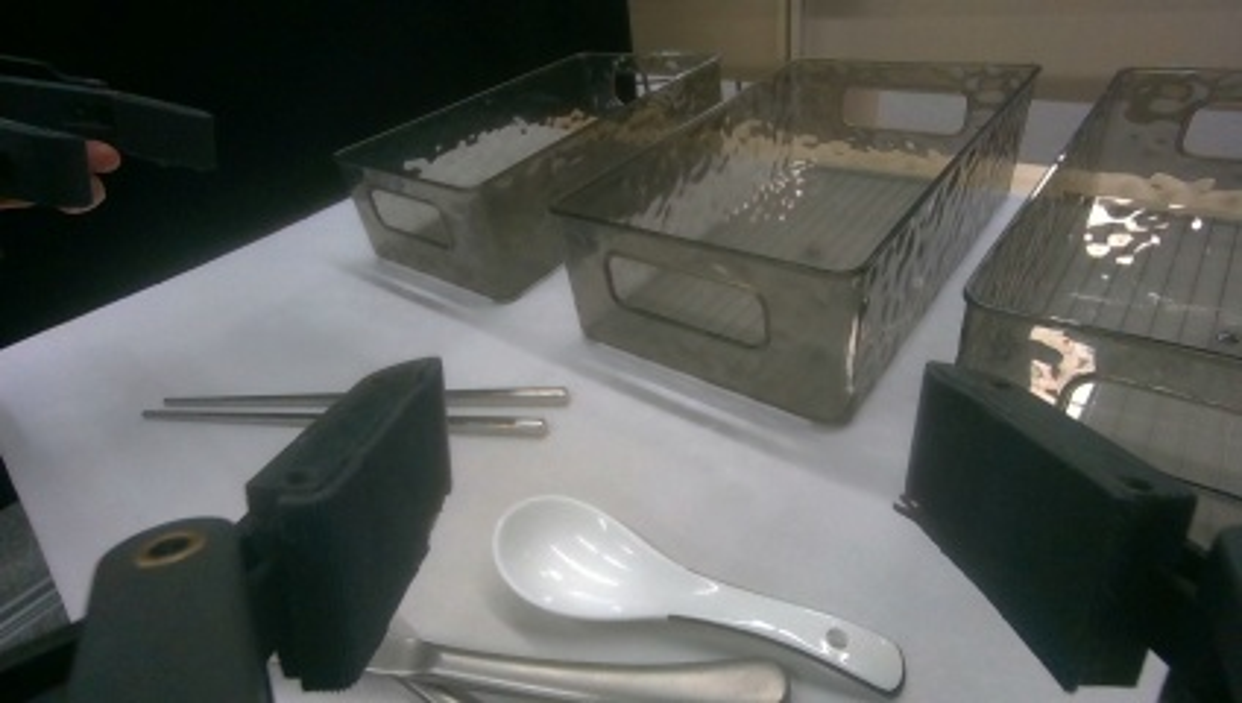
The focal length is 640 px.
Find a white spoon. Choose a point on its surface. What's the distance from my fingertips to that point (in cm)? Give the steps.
Where the fingertips would meet: pixel (670, 389), depth ≈ 11.2 cm
White spoon: pixel (575, 563), depth ≈ 21.9 cm
Ahead = object depth − fingertip depth = 21.9 − 11.2 = 10.7 cm
Right of the fingertips ≈ -2.4 cm
Down from the fingertips ≈ 6.7 cm
Distance = √(ahead² + right² + down²) = √(10.7² + (-2.4)² + 6.7²) = 12.9 cm
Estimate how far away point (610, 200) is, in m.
0.338
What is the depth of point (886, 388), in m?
0.282
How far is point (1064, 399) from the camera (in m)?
0.194
